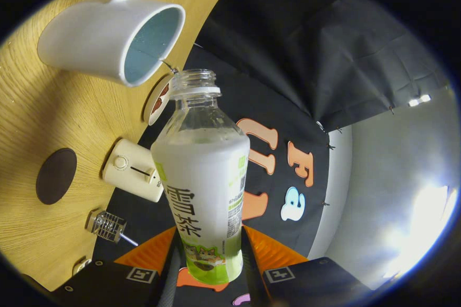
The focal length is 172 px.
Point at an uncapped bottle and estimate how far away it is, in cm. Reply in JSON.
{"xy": [202, 180], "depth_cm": 8.0}
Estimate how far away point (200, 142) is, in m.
0.077
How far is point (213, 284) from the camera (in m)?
0.118
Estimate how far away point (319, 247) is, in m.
1.368
